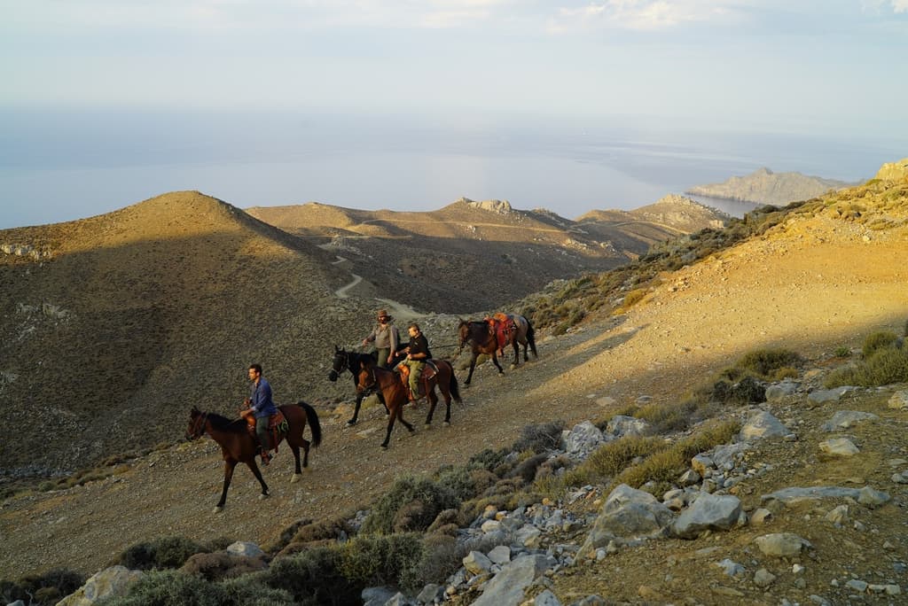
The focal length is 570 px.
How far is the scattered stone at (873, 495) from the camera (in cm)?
487.5
